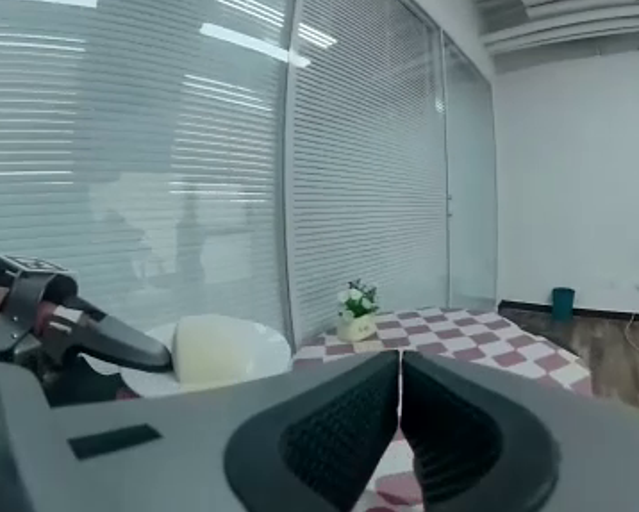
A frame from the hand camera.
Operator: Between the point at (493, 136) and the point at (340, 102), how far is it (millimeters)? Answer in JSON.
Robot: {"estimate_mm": 1984}
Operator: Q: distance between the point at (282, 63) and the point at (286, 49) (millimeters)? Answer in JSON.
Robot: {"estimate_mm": 58}
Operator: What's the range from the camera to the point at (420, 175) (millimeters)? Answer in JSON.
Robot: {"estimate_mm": 1319}
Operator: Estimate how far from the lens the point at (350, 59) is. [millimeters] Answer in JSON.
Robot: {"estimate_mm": 954}
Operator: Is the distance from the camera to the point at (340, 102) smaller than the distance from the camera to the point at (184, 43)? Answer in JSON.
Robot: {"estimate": false}
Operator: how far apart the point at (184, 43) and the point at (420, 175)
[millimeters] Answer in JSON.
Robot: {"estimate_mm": 1172}
